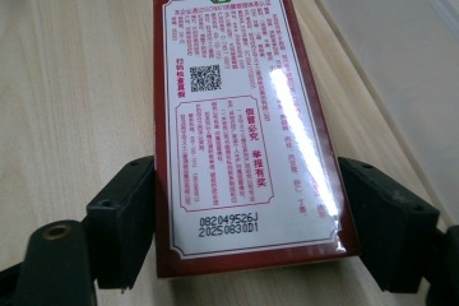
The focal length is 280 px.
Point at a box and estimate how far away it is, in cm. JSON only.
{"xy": [254, 213], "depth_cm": 7.6}
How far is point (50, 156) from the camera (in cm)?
11.7
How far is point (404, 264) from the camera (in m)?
0.065
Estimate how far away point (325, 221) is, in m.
0.075
